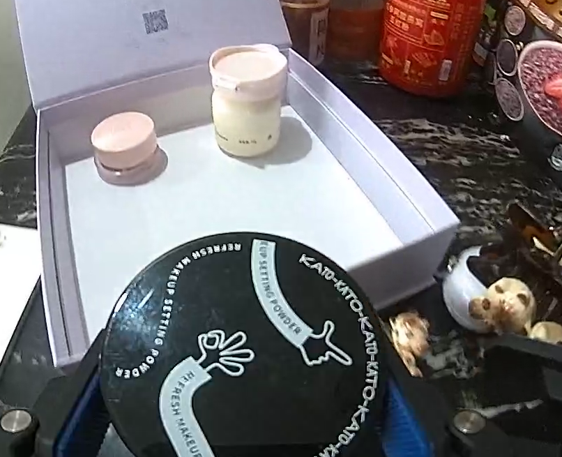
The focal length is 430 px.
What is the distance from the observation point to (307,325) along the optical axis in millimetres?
98

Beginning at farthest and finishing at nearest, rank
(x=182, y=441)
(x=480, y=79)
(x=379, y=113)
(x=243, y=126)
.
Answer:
(x=480, y=79) > (x=379, y=113) > (x=243, y=126) > (x=182, y=441)

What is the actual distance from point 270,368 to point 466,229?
0.845ft

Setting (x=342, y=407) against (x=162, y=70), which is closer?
(x=342, y=407)

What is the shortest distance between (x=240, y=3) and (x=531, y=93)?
0.902ft

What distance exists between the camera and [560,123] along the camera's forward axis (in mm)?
313

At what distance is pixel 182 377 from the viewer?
0.290 ft

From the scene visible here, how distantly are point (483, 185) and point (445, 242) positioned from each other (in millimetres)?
134

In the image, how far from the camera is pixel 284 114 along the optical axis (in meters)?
0.380

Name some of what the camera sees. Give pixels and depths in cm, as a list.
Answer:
- black powder compact [241,366]: 9.1 cm
- open lilac box [405,220]: 27.8 cm
- cream bottle [246,102]: 29.9 cm
- pink jar [124,146]: 29.4 cm

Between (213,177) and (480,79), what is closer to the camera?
(213,177)

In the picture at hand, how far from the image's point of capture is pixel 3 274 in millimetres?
250

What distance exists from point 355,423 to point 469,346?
0.189 meters

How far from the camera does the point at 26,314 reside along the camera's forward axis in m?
0.238

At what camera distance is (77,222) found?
0.945ft

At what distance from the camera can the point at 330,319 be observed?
99 millimetres

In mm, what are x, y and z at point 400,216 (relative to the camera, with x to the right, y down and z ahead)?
(81, -8, 282)

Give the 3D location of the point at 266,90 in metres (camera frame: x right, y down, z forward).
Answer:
(-0.009, -0.099, 0.296)
